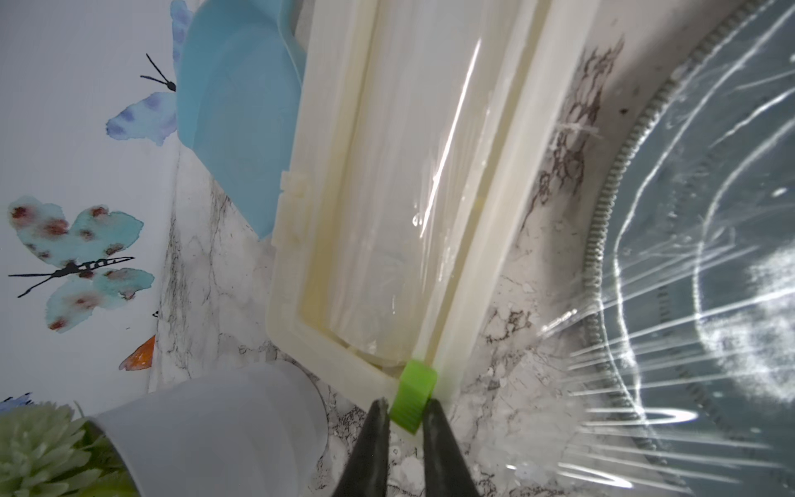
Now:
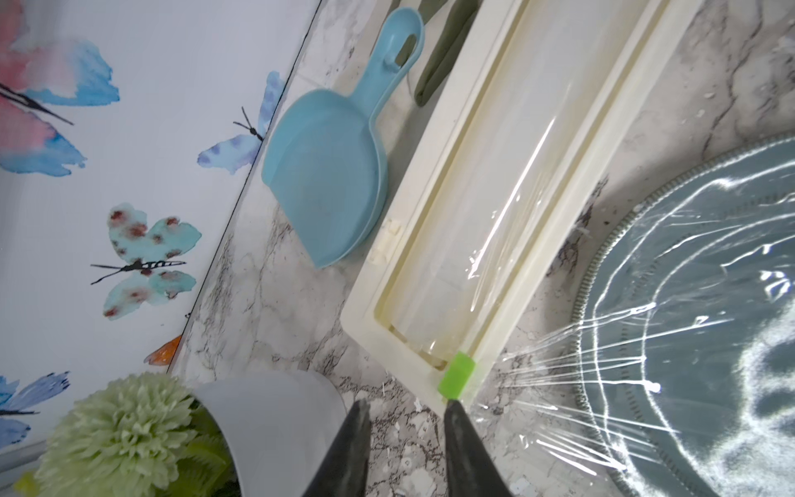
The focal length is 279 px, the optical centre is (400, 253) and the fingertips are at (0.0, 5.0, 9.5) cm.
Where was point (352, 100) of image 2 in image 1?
[257, 3]
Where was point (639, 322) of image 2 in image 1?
[687, 250]
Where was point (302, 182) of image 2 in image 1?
[228, 135]
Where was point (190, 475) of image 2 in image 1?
out of view
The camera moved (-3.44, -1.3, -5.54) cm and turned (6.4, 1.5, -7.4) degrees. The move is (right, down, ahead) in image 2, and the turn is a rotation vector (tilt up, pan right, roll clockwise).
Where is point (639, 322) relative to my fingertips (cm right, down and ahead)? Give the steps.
Match in image 1: (687, 250)
Lens distortion: small
With the camera's turn undone = (687, 250) rotated by (-6.4, -1.5, 7.4) degrees = (672, 317)
Disparity in x = 672 - 639 = 33 px
Pixels from centre = 672 - 400 = 272 px
Depth = (focal length * move right - pixels from centre * move ahead) / disparity = (279 * (-3.44) - 272 * (-5.54)) / 33 = (-959.76 - (-1506.88)) / 33 = 547.12 / 33 = 16.6 cm
Right of the camera ~ 14.2 cm
Down from the camera ~ 3.8 cm
Offset = (right, down, depth) - fingertips = (14.2, 3.8, 16.6) - (0.0, 5.0, 9.5) = (14.2, -1.2, 7.1) cm
Would the fingertips close on that exact spot? no
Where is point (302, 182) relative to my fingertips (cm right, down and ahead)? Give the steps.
Match in image 1: (228, 135)
Lens distortion: small
With the camera's turn undone = (228, 135) rotated by (-6.4, -1.5, 7.4) degrees = (240, 148)
Disparity in x = 240 - 302 = -62 px
Pixels from centre = 240 - 400 = -160 px
Depth = (focal length * move right - pixels from centre * move ahead) / disparity = (279 * (-3.44) - (-160) * (-5.54)) / (-62) = (-959.76 - 886.4) / (-62) = -1846.16 / (-62) = 29.8 cm
Right of the camera ~ -10.6 cm
Down from the camera ~ -7.2 cm
Offset = (right, down, depth) - fingertips = (-10.6, -7.2, 29.8) - (0.0, 5.0, 9.5) = (-10.6, -12.2, 20.3) cm
Would the fingertips close on that exact spot? no
